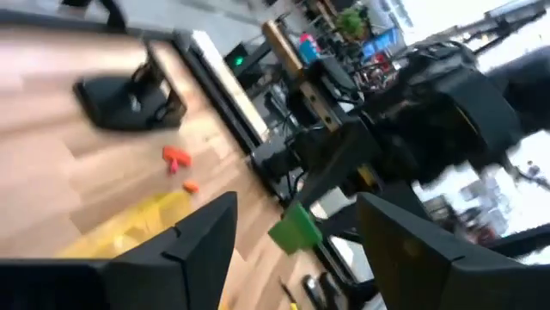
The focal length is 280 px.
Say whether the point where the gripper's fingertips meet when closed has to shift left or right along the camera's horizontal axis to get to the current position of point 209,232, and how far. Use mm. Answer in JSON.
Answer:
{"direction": "left", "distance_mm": 28}

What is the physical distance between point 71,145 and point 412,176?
0.365 meters

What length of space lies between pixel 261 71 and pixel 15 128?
1.922 meters

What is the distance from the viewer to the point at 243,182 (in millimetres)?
568

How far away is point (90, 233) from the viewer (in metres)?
0.296

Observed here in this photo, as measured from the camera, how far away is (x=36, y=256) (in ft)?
0.824

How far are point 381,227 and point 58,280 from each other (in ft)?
0.259

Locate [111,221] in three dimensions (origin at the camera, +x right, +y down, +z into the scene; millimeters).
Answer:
(-192, 74, 319)

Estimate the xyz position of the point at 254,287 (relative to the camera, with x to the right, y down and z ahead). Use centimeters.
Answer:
(-3.5, 20.8, 44.5)

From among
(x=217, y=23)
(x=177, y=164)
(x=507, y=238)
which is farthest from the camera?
(x=217, y=23)

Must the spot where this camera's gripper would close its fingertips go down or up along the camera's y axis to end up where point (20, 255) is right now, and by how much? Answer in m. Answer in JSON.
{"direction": "down", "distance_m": 0.067}

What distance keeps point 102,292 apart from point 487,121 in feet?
0.720

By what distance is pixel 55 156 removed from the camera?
307 millimetres

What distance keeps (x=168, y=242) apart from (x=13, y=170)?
0.310m

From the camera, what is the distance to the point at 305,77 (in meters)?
0.243

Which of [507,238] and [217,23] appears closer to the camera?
[507,238]

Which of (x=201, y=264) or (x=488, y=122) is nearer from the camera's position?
(x=201, y=264)

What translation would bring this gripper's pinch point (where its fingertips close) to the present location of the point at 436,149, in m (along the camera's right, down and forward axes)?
(0.104, -0.025, 0.089)

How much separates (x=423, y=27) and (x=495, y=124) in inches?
195.83

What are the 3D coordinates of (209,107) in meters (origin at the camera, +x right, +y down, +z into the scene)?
(-0.148, -0.109, 0.608)

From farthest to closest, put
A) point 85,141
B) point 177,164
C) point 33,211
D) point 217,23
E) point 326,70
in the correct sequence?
point 217,23 → point 177,164 → point 85,141 → point 33,211 → point 326,70

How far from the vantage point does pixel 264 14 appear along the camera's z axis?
5047 millimetres

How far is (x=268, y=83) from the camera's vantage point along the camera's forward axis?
2548 mm

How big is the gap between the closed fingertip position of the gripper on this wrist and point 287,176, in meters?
0.514

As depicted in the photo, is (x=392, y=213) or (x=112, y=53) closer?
(x=392, y=213)

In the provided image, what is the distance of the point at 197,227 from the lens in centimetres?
7.4

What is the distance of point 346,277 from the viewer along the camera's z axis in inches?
26.42
